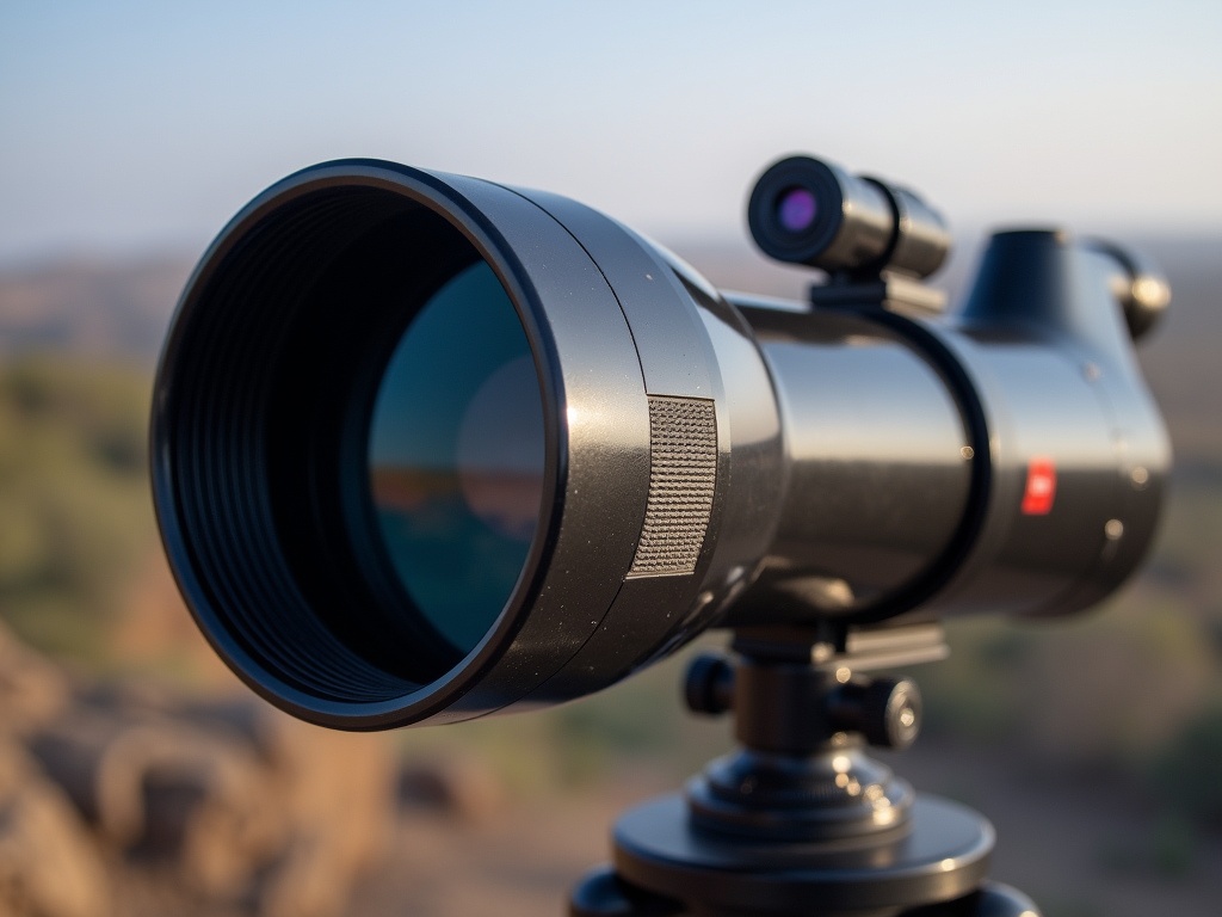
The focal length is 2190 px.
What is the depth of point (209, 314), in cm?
41.5
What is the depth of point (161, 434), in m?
0.415
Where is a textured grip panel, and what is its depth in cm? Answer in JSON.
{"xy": [677, 486], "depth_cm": 38.2}
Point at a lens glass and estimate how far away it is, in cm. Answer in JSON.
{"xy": [461, 456], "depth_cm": 43.0}
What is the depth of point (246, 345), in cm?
42.8
